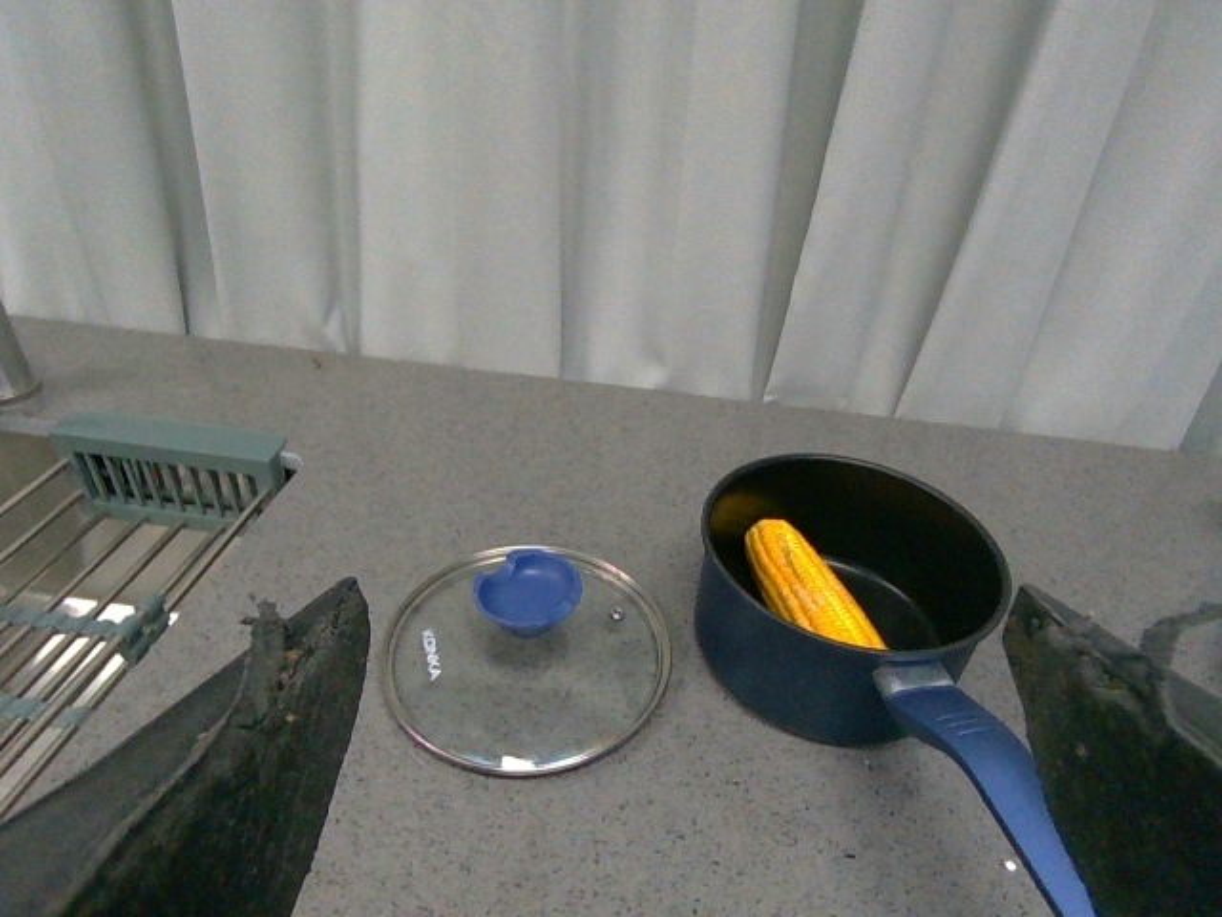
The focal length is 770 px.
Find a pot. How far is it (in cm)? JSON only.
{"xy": [909, 553], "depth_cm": 49.0}
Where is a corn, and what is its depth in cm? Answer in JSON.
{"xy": [804, 591], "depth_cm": 42.7}
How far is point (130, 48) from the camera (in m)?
0.635
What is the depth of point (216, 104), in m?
0.629
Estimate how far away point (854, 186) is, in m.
0.594
